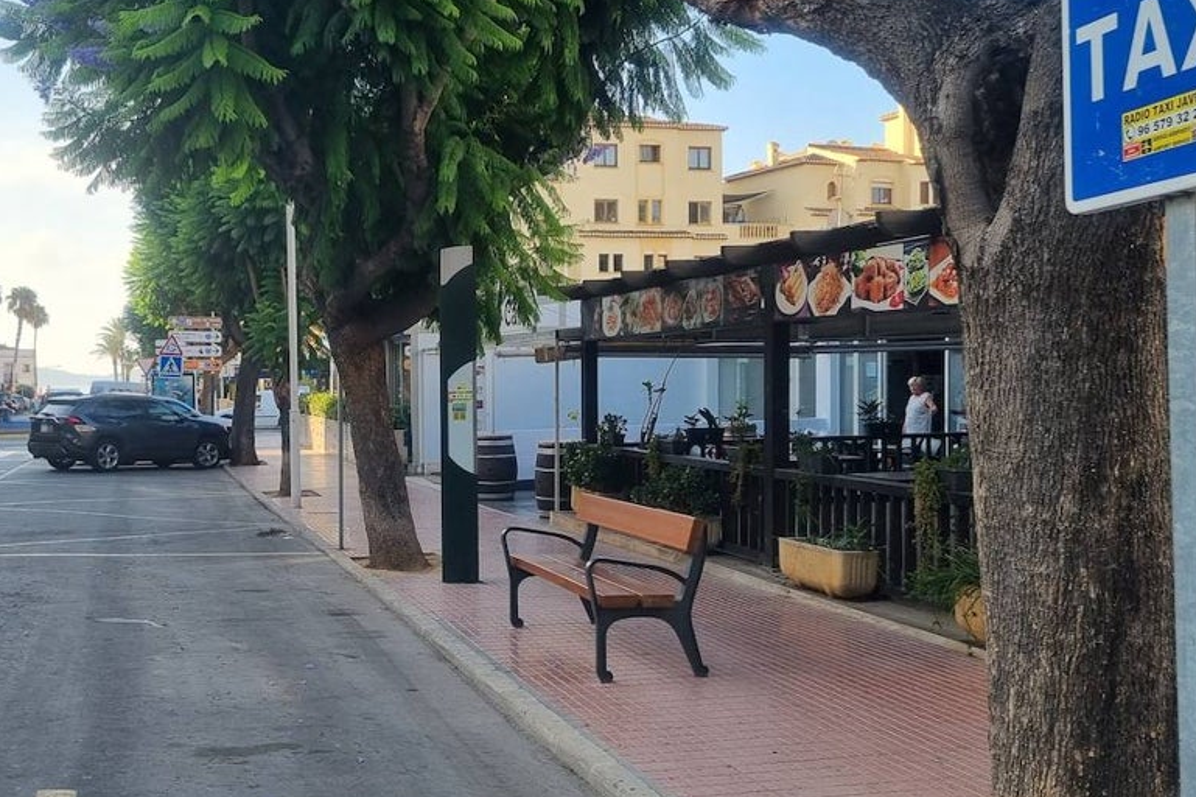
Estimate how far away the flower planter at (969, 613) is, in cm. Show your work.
Opposite edges: (973, 586), (978, 646)
Actual span: about 39.2 cm
Span in pixels = sqrt((978 - 973)^2 + (646 - 586)^2) = 60 px
Focal length: about 1360 px
Distance from the camera = focal length * actual span / span in pixels = 1360 * 39.2 / 60 = 888.5 cm
